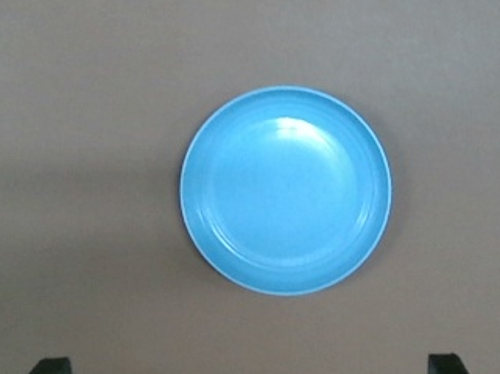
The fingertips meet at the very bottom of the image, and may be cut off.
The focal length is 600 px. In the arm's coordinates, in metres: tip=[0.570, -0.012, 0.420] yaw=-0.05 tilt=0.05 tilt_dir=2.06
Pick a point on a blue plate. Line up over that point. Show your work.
Blue plate: pixel (285, 189)
Going straight down, the gripper lands at: (288, 176)
Error right in the picture ~ -0.002 m
Error up in the picture ~ -0.013 m
Picture right, in the arm's axes = (cos(yaw), sin(yaw)) = (cos(-0.05), sin(-0.05)) = (0.999, -0.050)
Picture up, in the arm's axes = (-sin(yaw), cos(yaw)) = (0.050, 0.999)
Move = error right * picture right + error up * picture up = -0.002 * (0.999, -0.050) + (-0.013) * (0.050, 0.999) = (-0.003, -0.013) m
Target = tip + move = (0.570, -0.012) + (-0.003, -0.013) = (0.567, -0.025) m
Distance to move = sqrt((-0.003)**2 + (-0.013)**2) = 0.013 m
Already lined up (within 0.02 m)? 0.013 < 0.02, so yes
